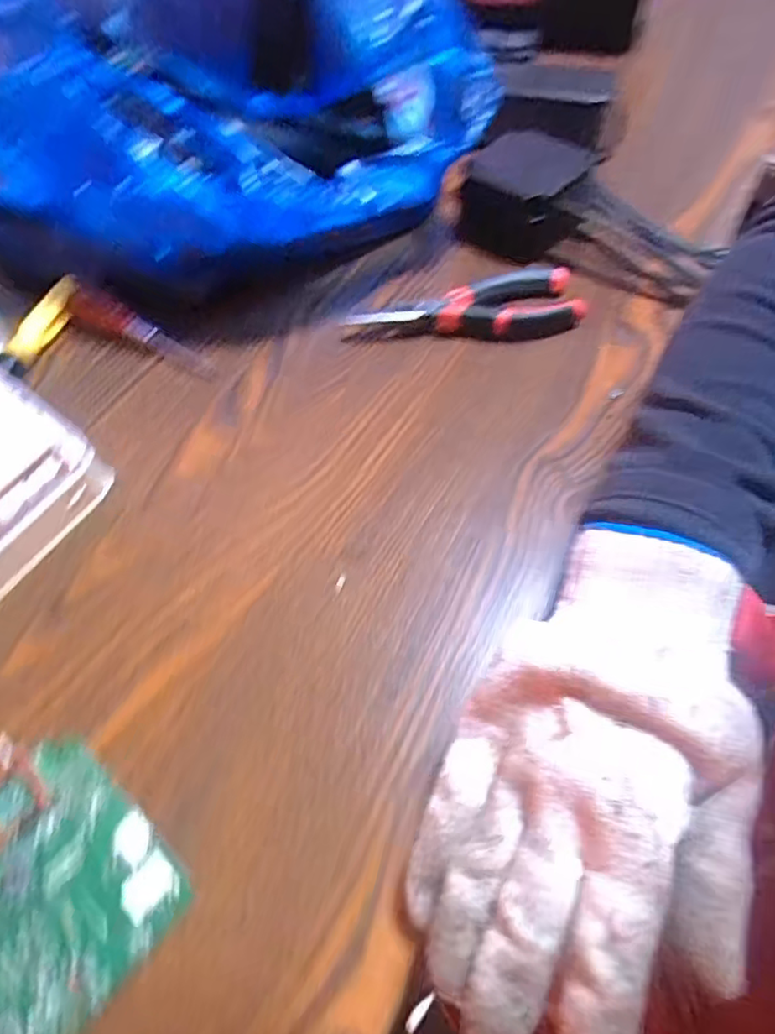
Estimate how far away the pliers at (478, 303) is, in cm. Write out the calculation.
Edges: (342, 337), (569, 281)
True size across the view ~ 16.4 cm
Apparent size = sqrt((569 - 342)**2 + (337 - 281)**2) = 234 px
Focal length ~ 620 px
Depth = focal length * true size / apparent size = 620 * 16.4 / 234 = 43.5 cm
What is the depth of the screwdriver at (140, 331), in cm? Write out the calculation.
Edges: (67, 304), (213, 365)
True size across the view ~ 11.4 cm
Apparent size = sqrt((213 - 67)**2 + (365 - 304)**2) = 158 px
Depth = focal length * true size / apparent size = 620 * 11.4 / 158 = 44.7 cm
